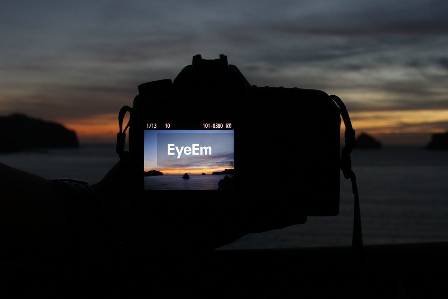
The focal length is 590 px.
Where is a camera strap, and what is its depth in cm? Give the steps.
Position in the image: (352, 178)
Endpoints: (336, 96), (359, 268)
Apparent size = sqrt((359 - 336)**2 + (268 - 96)**2) = 174 px
Actual size ~ 11.9 cm
Distance from the camera = focal length * actual size / apparent size = 590 * 11.9 / 174 = 40.4 cm
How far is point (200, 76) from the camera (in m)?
0.420
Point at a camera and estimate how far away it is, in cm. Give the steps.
Position in the image: (235, 141)
Endpoints: (131, 123), (338, 159)
Apparent size = sqrt((338 - 131)**2 + (159 - 123)**2) = 210 px
Actual size ~ 14.7 cm
Distance from the camera = focal length * actual size / apparent size = 590 * 14.7 / 210 = 41.3 cm
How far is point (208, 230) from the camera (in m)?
0.412
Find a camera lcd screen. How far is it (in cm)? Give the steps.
Position in the image: (188, 157)
Endpoints: (143, 158), (233, 155)
Apparent size = sqrt((233 - 143)**2 + (158 - 155)**2) = 90 px
Actual size ~ 6.1 cm
Distance from the camera = focal length * actual size / apparent size = 590 * 6.1 / 90 = 40.0 cm
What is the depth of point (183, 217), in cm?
41.2
